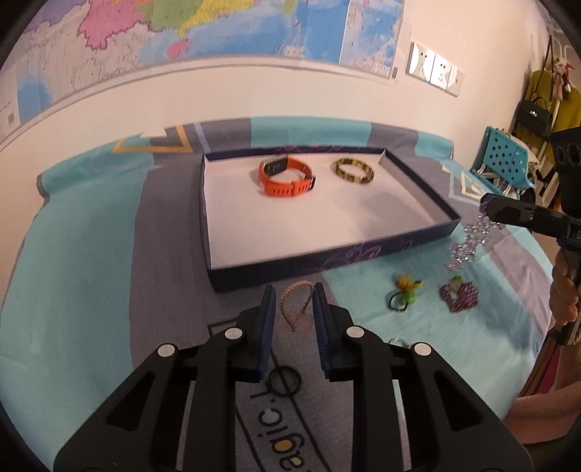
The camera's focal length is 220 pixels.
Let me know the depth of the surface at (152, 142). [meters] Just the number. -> 0.279
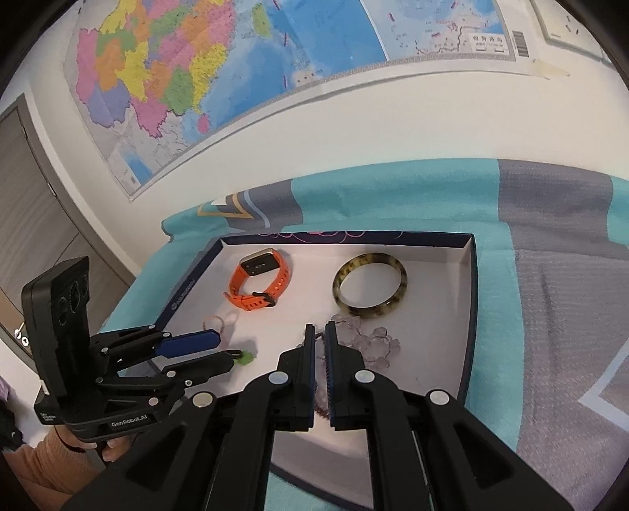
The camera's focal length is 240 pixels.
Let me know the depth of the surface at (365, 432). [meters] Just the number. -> 0.119
